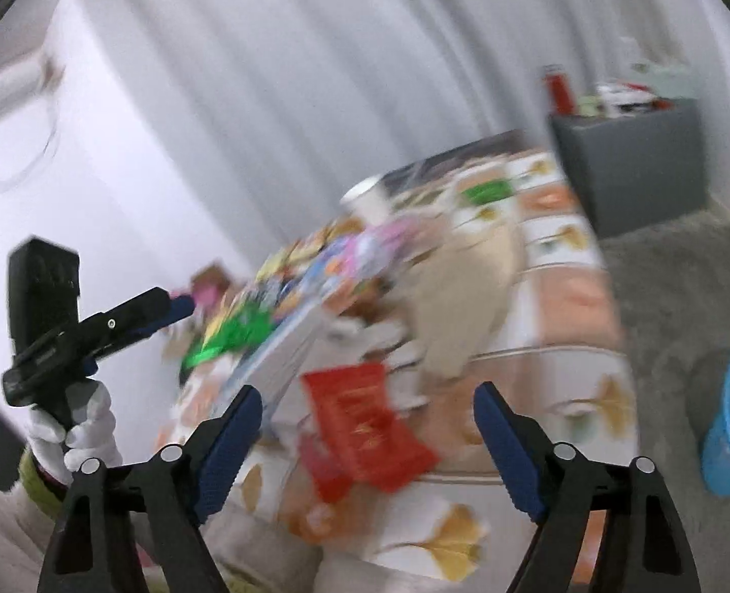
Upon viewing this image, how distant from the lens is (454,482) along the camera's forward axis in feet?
0.588

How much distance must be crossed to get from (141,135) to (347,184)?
977mm

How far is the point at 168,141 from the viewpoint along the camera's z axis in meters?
1.085

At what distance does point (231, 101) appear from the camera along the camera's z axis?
1.108m

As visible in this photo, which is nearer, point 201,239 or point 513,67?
point 513,67

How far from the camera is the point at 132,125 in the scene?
92.8 cm

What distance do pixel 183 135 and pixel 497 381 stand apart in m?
1.574

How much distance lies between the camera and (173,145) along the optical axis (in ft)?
3.630

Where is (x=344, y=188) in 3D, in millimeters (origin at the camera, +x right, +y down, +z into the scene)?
(-90, -474, 1314)

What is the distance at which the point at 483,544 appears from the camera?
134 millimetres

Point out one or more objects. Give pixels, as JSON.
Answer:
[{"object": "red wrapper", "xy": [366, 432]}]

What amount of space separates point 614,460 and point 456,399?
13.5cm

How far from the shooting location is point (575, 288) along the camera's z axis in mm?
242

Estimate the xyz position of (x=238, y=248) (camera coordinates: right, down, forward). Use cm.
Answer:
(-58.8, -23.0, 136.6)

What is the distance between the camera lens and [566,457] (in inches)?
2.43

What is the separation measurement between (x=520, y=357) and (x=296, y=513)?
0.770 feet

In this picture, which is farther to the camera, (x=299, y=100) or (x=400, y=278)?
(x=299, y=100)

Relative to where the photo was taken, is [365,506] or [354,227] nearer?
[365,506]
